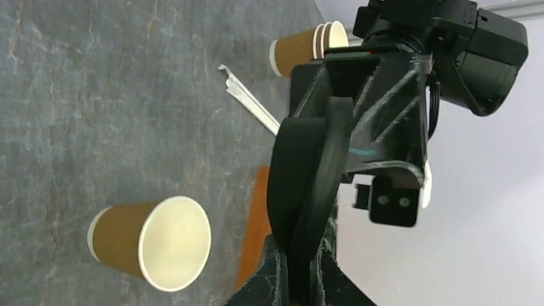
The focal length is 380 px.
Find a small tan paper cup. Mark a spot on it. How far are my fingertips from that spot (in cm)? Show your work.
Where the fingertips would meet: at (302, 247), depth ≈ 14.9 cm
Small tan paper cup: at (153, 241), depth ≈ 34.5 cm
Forward = object depth - fingertip depth = 34.5 - 14.9 = 19.6 cm
Right of the fingertips ≈ -13.9 cm
Down from the fingertips ≈ 2.2 cm
Distance = √(forward² + right² + down²) = √(19.6² + (-13.9)² + 2.2²) = 24.1 cm
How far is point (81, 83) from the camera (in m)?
0.354
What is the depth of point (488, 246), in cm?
71.0
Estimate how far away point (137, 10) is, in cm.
40.7
